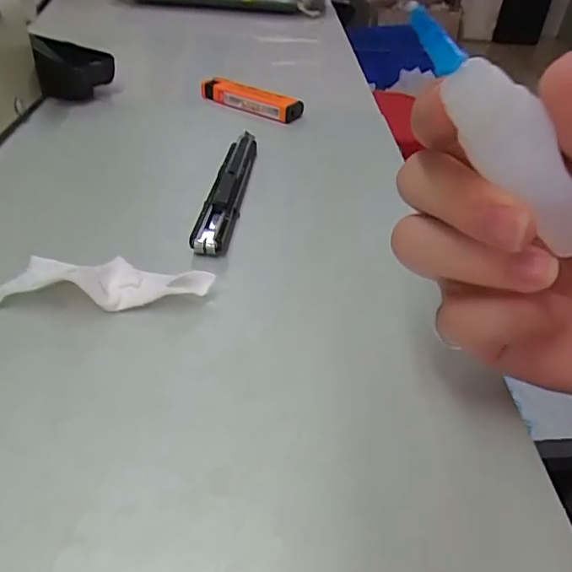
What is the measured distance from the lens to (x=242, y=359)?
0.678 ft

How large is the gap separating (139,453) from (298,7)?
0.587m

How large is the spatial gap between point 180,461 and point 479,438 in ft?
0.326

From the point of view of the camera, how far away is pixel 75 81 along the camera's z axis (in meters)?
0.402

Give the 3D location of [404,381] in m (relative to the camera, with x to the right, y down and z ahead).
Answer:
(0.043, 0.035, 0.200)

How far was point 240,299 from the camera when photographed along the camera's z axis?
235 millimetres

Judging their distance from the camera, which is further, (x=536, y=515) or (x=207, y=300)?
(x=207, y=300)

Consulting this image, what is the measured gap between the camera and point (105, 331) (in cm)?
21.3

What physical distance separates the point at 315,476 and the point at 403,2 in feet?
8.648

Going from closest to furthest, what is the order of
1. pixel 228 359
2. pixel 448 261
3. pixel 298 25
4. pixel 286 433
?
1. pixel 448 261
2. pixel 286 433
3. pixel 228 359
4. pixel 298 25

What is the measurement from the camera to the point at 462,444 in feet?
0.602

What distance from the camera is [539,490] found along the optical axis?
0.169 metres

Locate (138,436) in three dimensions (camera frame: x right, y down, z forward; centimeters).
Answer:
(-4.7, 4.8, 17.2)

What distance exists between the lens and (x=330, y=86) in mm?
749

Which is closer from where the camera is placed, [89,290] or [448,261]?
[448,261]

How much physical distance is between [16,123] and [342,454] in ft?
1.026

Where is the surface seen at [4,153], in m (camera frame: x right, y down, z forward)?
(-0.168, -0.079, 0.325)

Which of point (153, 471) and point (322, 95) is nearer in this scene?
point (153, 471)

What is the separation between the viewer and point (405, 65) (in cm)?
146.8

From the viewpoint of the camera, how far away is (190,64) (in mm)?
723

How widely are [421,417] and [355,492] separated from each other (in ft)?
0.134

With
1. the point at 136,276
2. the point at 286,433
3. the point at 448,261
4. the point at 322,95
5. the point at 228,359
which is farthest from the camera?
the point at 322,95

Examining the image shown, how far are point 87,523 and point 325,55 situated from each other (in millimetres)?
645
